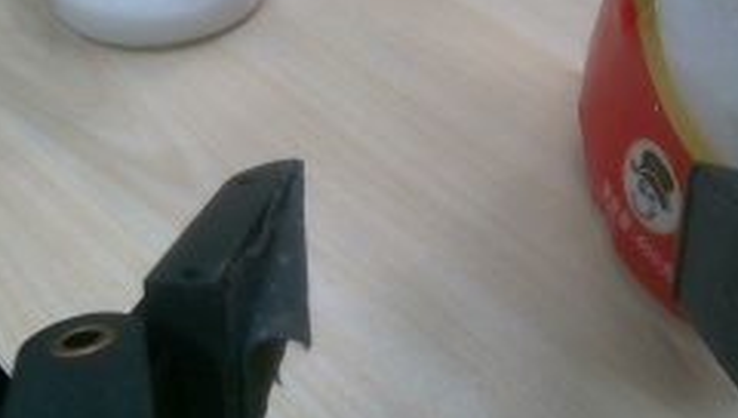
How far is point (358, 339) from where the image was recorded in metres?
0.172

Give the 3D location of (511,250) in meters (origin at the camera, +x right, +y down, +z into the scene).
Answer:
(0.041, 0.012, 0.188)

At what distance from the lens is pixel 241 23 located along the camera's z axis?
24.7cm

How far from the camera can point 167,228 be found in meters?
0.193

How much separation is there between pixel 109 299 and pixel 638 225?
0.443 ft

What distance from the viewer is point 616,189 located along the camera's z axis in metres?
0.166

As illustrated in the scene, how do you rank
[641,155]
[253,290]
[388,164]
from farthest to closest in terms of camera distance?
1. [388,164]
2. [641,155]
3. [253,290]

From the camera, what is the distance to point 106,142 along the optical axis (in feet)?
0.695

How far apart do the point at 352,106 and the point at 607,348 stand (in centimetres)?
11.0

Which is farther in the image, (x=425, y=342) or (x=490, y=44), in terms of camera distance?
(x=490, y=44)

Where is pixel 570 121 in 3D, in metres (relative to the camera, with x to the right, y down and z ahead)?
(0.068, -0.029, 0.218)

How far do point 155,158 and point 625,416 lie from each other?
5.91 inches

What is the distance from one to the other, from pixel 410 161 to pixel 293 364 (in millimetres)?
72

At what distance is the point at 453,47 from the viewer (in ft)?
0.787

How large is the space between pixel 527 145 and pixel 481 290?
0.056 meters

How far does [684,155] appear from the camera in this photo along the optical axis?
13.7 cm

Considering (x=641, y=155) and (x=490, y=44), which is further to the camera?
(x=490, y=44)

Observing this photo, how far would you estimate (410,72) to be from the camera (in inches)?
9.13

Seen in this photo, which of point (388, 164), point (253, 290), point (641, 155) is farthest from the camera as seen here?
point (388, 164)

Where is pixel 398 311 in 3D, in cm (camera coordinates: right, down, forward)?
(0.8, 2.7, 17.7)

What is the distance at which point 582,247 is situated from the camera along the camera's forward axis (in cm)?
18.8

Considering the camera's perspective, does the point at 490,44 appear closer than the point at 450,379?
No
